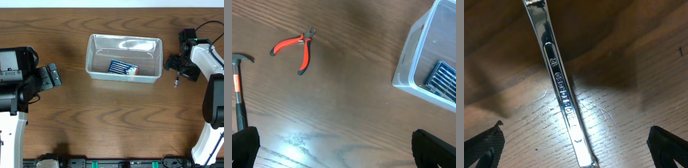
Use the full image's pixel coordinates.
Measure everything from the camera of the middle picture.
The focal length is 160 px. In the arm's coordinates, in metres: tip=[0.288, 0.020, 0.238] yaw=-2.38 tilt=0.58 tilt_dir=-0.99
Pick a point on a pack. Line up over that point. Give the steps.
Pack: at (451, 85)
Spot straight below the gripper: (321, 109)
Gap right in the image ≈ 0.294 m
Gap up in the image ≈ 0.057 m
Image right, in the arm's axes = (cos(yaw), sin(yaw)) = (cos(-2.38), sin(-2.38)) = (-0.724, -0.690)
Image up, in the arm's axes = (-sin(yaw), cos(yaw)) = (0.690, -0.724)
Move = gap right · image right + gap up · image up = 0.294 · (-0.724, -0.690) + 0.057 · (0.690, -0.724) = (-0.174, -0.244) m
New position = tip + move = (0.288, 0.020) + (-0.174, -0.244) = (0.114, -0.224) m
Length of the move = √((-0.174)² + (-0.244)²) = 0.300 m
Lined up before moving (within 0.02 m)? 0.300 ≥ 0.02, so no
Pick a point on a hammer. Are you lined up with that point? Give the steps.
Hammer: at (237, 86)
Spot straight below the gripper: (321, 109)
Gap right in the image ≈ -0.175 m
Gap up in the image ≈ 0.048 m
Image right, in the arm's axes = (cos(yaw), sin(yaw)) = (cos(-2.38), sin(-2.38)) = (-0.724, -0.690)
Image up, in the arm's axes = (-sin(yaw), cos(yaw)) = (0.690, -0.724)
Move = gap right · image right + gap up · image up = -0.175 · (-0.724, -0.690) + 0.048 · (0.690, -0.724) = (0.160, 0.086) m
New position = tip + move = (0.288, 0.020) + (0.160, 0.086) = (0.448, 0.106) m
Length of the move = √(0.160² + 0.086²) = 0.182 m
Lined up (within 0.02 m)? 0.182 ≥ 0.02, so no
